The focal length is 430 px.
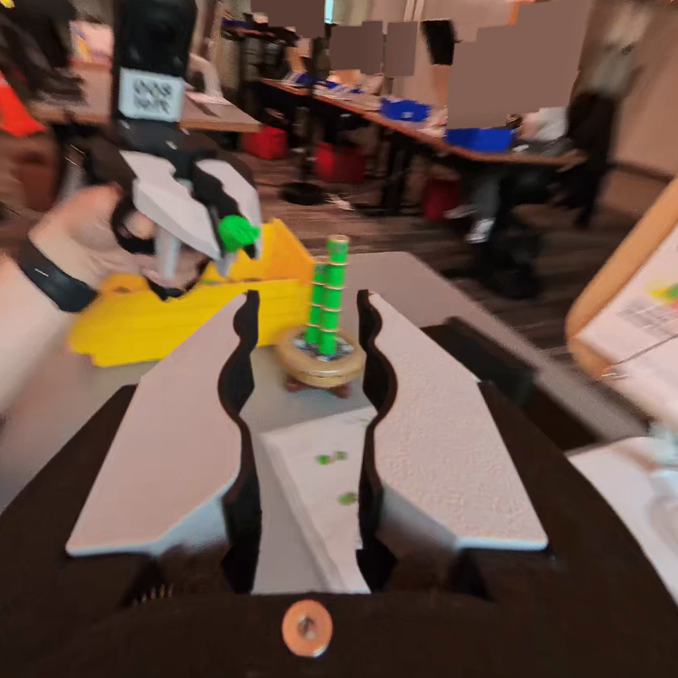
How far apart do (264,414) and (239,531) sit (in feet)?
1.294

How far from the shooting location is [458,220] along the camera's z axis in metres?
3.515

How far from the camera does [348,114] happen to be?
3.240 m

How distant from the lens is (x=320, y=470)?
1.341 feet

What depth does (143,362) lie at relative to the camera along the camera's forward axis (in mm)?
501

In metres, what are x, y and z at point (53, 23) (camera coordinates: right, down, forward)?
(-3.177, -3.499, 4.482)

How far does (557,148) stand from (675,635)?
2.727m

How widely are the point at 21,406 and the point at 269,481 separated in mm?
269

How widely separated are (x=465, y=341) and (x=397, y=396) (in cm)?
48.2

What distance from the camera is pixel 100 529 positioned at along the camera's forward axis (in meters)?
0.063

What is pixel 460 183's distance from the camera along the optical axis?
3036mm

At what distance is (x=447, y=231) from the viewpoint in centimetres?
327.4

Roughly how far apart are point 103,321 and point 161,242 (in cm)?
25.7

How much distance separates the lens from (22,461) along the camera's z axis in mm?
367

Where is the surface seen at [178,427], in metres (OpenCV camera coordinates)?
(-0.031, 0.017, 0.081)

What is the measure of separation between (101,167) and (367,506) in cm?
23.8

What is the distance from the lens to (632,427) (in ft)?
1.734

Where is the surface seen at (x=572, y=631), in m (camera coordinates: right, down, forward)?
(0.029, 0.037, 0.056)
